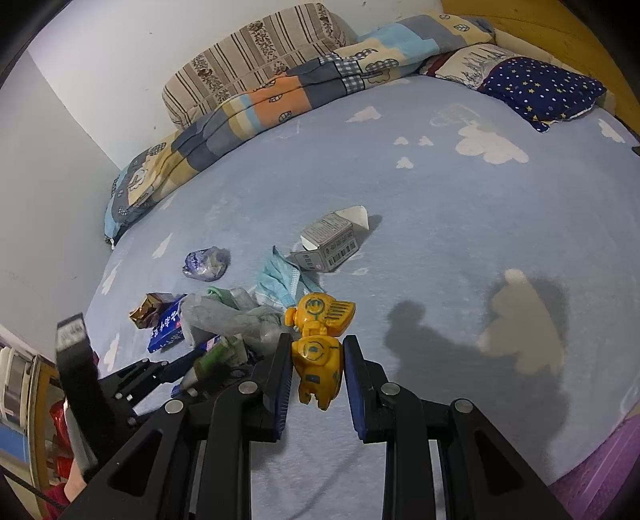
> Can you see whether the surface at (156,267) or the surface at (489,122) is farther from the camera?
the surface at (156,267)
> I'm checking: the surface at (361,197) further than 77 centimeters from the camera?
nope
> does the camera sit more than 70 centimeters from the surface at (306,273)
nope
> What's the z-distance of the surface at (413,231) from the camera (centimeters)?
25.2 centimeters
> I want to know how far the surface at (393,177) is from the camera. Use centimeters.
31.4 centimeters
